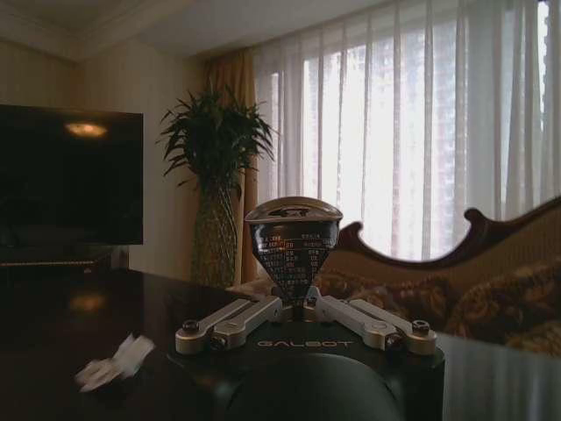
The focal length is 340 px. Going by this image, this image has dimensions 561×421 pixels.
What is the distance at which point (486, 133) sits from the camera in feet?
6.38

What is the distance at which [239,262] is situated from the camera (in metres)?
2.81

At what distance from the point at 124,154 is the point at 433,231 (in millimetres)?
2095

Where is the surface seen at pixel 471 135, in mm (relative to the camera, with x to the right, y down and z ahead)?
(1135, -451, 1992)

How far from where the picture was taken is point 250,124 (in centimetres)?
213.0

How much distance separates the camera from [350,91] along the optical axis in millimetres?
2422

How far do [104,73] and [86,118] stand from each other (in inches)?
25.64

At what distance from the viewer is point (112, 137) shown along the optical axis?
234.0 centimetres

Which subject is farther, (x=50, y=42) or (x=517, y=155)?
(x=50, y=42)

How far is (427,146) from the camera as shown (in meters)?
2.12

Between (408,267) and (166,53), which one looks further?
(166,53)

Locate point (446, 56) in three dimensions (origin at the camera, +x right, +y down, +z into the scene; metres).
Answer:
(1.029, -0.948, 2.065)

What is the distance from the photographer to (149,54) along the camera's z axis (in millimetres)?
2657

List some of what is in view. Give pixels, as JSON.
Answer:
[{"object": "can", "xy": [294, 238]}]

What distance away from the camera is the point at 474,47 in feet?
6.50

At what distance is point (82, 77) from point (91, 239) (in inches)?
60.80

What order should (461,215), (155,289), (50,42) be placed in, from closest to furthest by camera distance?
1. (155,289)
2. (461,215)
3. (50,42)

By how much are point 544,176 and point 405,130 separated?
31.17 inches
